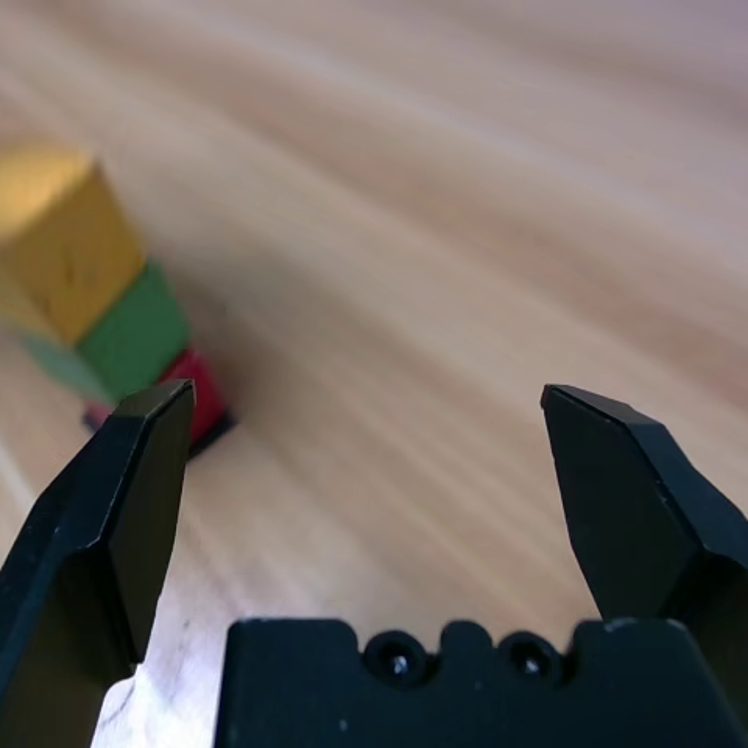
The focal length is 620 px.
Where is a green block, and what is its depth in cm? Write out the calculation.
Location: (141, 334)
Edge pixels: (55, 377), (177, 309)
Size in the image = √((177 − 55)² + (377 − 309)²) = 140 px
Physical size ≈ 4.9 cm
Depth = focal length × physical size / size in the image = 620 × 4.9 / 140 = 21.7 cm
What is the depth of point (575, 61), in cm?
38.6
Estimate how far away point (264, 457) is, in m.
0.239
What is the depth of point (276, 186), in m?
0.347
